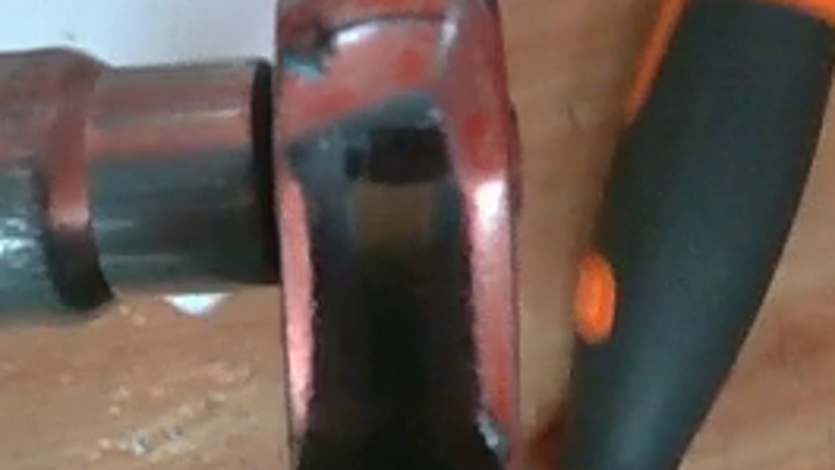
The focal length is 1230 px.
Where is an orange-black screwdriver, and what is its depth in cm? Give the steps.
Pixel: (713, 156)
Edges: (598, 230), (770, 280)
Size in pixels = √((770 - 598)² + (280 - 230)²) = 179 px
Actual size ≈ 3.3 cm
Depth = focal length · actual size / size in pixels = 1230 · 3.3 / 179 = 22.7 cm
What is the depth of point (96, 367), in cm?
25.0
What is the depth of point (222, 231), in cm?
7.6
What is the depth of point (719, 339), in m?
0.230
